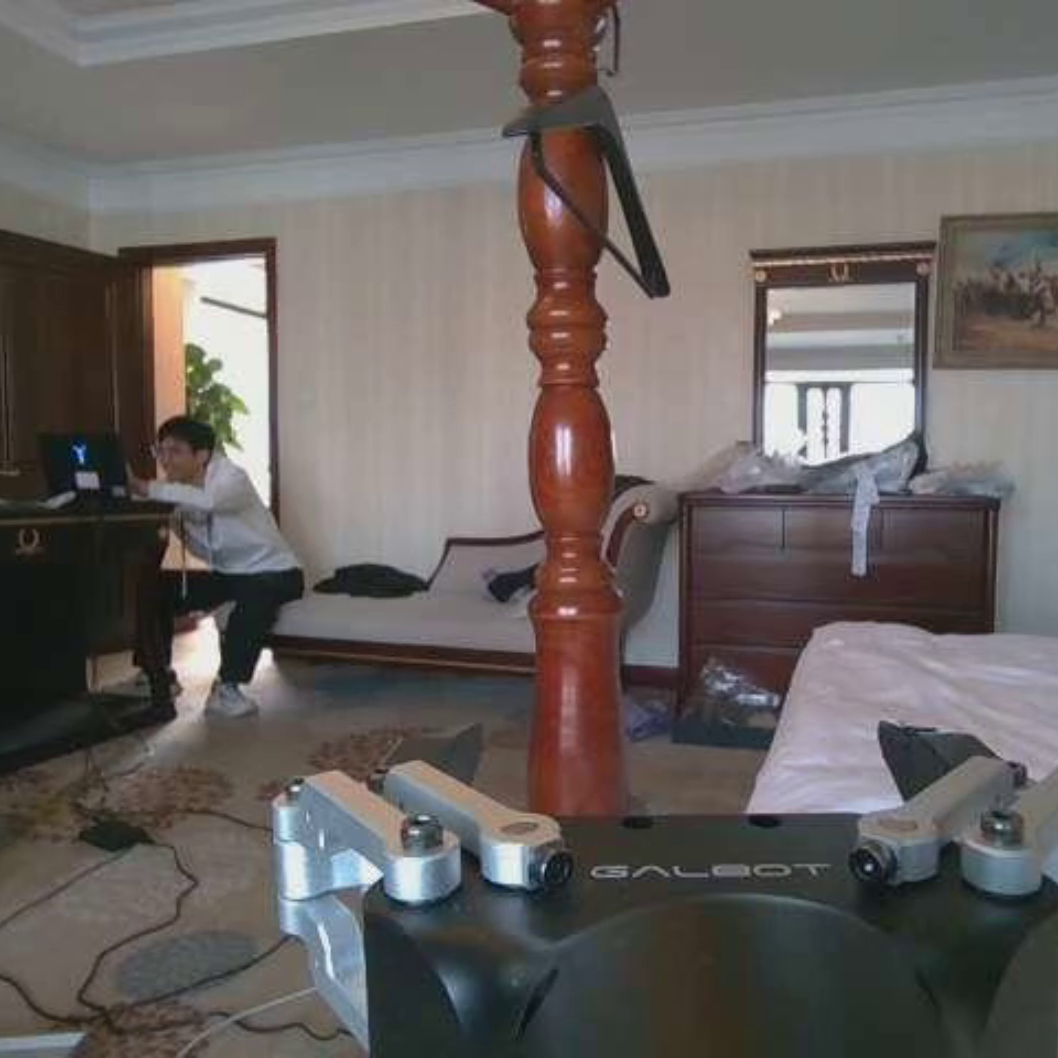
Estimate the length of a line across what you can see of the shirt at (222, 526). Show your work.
True size ≈ 34.1 cm
Opposite edges: (187, 548), (262, 502)
Apparent size = √((262 − 187)² + (548 − 502)²) = 88 px
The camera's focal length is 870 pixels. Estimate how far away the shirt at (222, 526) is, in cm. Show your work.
Depth = focal length × true size / apparent size = 870 × 34.1 / 88 = 337.1 cm
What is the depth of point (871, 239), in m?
3.607
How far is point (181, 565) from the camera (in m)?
3.553
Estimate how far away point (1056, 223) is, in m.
3.426
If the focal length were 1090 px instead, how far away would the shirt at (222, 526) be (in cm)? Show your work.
Depth = focal length × true size / apparent size = 1090 × 34.1 / 88 = 422.4 cm
